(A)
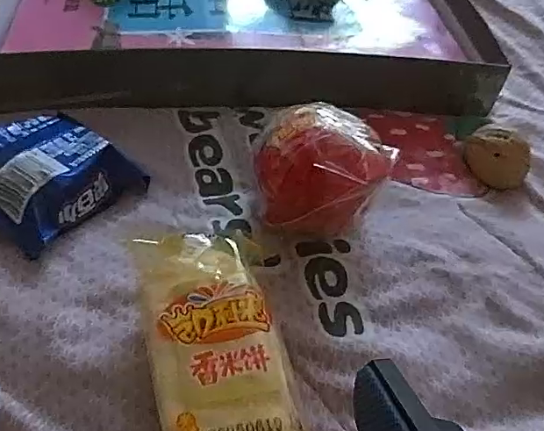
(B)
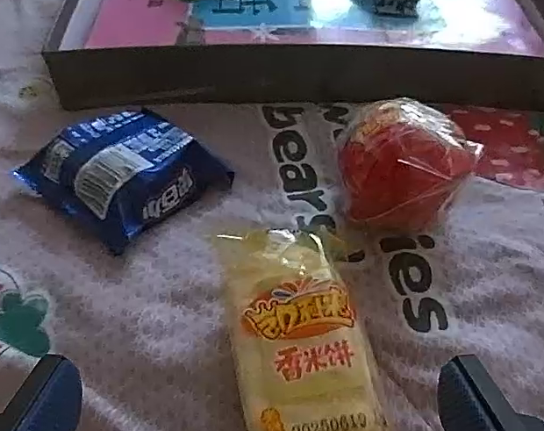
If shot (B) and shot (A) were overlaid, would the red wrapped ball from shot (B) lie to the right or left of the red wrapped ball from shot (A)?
Right.
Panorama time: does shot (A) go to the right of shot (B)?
Yes.
